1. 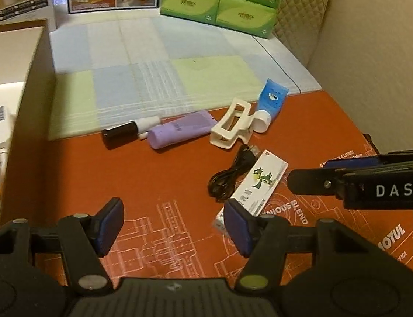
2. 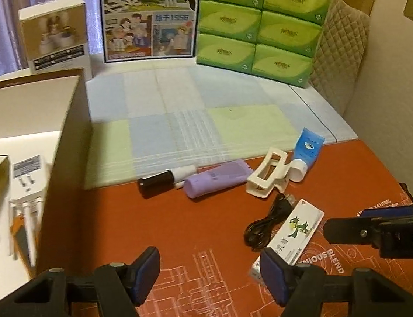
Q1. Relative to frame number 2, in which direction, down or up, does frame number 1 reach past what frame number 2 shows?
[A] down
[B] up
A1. [A] down

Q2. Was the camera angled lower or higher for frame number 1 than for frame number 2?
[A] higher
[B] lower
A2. [B] lower

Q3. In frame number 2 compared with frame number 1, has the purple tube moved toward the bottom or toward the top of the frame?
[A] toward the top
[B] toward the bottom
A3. [B] toward the bottom

